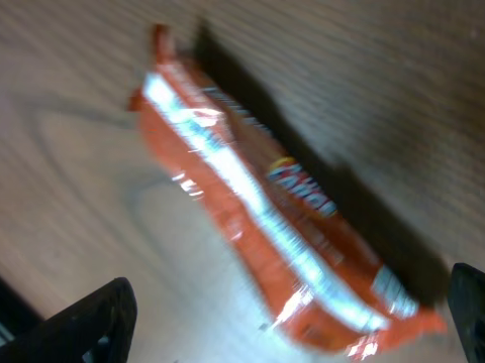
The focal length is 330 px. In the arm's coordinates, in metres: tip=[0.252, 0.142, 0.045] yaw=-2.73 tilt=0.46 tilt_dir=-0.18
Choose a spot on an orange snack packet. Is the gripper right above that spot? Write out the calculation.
Orange snack packet: at (343, 308)
Going straight down, the gripper lands at: (311, 262)
Offset right in the image ≈ 0.012 m
Offset up in the image ≈ -0.016 m
Image right, in the arm's axes = (cos(yaw), sin(yaw)) = (cos(-2.73), sin(-2.73)) = (-0.916, -0.400)
Image up, in the arm's axes = (-sin(yaw), cos(yaw)) = (0.400, -0.916)
Move = offset right × image right + offset up × image up = 0.012 × (-0.916, -0.400) + (-0.016) × (0.400, -0.916) = (-0.017, 0.010) m
Goal = tip + move = (0.252, 0.142) + (-0.017, 0.010) = (0.235, 0.152) m
Length of the move = √((-0.017)² + 0.010²) = 0.01972 m
Lined up (within 0.02 m)? 0.01972 < 0.02, so yes
